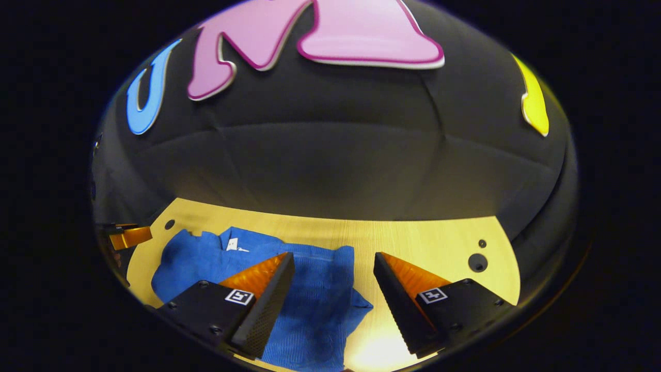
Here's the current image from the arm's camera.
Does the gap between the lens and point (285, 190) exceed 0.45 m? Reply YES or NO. NO
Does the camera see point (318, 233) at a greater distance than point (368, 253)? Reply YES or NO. YES
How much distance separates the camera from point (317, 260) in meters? From the viewpoint of this photo, point (317, 260) is 0.255 m away.
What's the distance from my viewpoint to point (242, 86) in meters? Relative to the camera, point (242, 86) sits at a depth of 0.157 m.
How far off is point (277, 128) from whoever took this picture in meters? Point (277, 128) sits 0.208 m from the camera.
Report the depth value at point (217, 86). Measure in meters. Relative to the camera, point (217, 86) sits at a depth of 0.150 m.
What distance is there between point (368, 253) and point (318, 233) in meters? In the real scene, point (368, 253) and point (318, 233) are separated by 0.110 m, point to point.
